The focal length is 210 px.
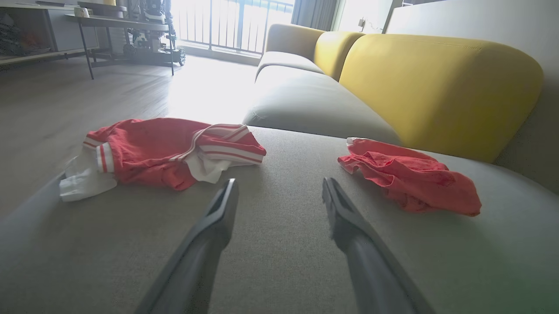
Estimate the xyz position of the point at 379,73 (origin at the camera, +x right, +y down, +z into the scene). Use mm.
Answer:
(492, -457, 1038)

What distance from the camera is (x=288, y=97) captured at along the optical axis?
829 mm

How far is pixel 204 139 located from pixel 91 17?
2.251 meters

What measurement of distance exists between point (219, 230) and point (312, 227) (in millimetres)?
201

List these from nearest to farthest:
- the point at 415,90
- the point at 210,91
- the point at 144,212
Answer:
the point at 144,212, the point at 415,90, the point at 210,91

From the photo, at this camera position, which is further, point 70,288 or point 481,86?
point 481,86

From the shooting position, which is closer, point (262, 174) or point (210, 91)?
point (262, 174)

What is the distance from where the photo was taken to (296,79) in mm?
1171

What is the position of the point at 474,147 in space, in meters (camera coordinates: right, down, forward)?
(0.645, -0.064, 0.685)

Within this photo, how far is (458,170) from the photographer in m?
0.470

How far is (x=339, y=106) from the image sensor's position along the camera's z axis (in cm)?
84.1

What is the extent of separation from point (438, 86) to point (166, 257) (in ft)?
2.784

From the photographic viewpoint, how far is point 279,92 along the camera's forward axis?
0.870 m

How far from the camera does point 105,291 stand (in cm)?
17.9

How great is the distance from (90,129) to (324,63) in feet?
6.221

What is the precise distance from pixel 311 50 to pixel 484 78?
236.6 cm

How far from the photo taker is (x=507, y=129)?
0.646 metres

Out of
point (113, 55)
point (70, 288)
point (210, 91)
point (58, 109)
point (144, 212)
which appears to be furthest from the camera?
point (113, 55)

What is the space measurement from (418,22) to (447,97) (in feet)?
3.295

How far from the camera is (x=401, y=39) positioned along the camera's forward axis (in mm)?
960

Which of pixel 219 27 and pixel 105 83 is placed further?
pixel 219 27

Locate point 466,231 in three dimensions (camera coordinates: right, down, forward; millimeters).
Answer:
(270, 95, 299)

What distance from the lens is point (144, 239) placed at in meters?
0.221
